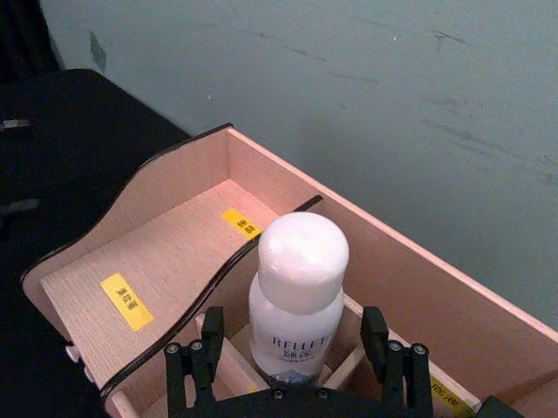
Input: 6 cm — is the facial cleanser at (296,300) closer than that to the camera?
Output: No.
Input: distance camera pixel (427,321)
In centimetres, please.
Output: 22.4
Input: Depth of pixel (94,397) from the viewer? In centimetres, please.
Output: 26.0
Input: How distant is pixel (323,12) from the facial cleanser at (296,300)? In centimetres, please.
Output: 24.9
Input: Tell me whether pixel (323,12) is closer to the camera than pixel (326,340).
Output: No.
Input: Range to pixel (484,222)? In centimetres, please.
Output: 27.3
